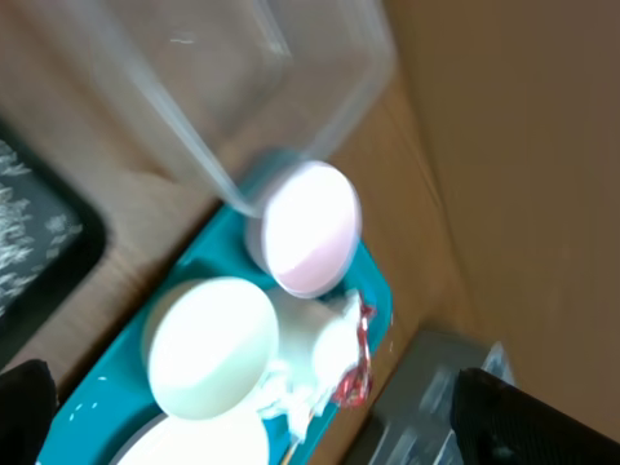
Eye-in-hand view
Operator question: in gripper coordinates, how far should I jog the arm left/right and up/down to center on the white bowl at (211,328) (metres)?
left by 0.039 metres and down by 0.171 metres
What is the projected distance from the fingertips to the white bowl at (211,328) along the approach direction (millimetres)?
roughly 232 millimetres
